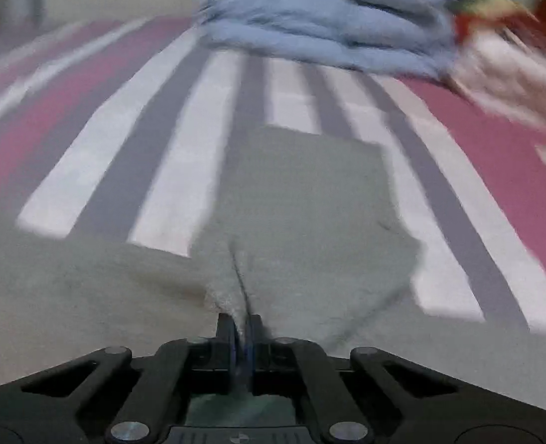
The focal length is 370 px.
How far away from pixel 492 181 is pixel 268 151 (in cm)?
30.6

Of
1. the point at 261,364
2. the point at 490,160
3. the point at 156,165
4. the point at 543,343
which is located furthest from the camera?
the point at 490,160

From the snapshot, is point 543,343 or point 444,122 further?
point 444,122

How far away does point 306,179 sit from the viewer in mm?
305

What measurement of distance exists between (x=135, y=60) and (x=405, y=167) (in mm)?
472

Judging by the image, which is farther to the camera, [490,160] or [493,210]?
[490,160]

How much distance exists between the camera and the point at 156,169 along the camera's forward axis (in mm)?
308

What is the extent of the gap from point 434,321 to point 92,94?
45.9cm

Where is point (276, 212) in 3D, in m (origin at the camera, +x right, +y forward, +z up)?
(0.003, 0.261, 0.007)

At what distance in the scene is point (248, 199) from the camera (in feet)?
0.883

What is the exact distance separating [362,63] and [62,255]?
2.209ft

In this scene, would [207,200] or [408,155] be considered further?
[408,155]

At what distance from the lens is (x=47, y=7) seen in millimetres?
1255

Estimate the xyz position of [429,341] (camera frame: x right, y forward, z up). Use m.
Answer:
(0.090, 0.191, -0.066)

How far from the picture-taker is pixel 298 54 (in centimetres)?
67.4

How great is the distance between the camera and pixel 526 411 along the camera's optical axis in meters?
0.054

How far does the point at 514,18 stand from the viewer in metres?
0.593

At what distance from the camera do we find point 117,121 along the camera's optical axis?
1.216 ft

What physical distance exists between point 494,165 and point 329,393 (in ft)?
1.738

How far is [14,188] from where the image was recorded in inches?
10.09

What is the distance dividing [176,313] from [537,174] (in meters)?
0.609

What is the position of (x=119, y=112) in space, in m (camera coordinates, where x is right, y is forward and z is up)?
(-0.175, 0.391, 0.128)

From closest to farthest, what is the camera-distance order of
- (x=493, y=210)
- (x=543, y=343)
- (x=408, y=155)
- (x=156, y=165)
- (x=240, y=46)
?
(x=543, y=343) → (x=156, y=165) → (x=493, y=210) → (x=408, y=155) → (x=240, y=46)
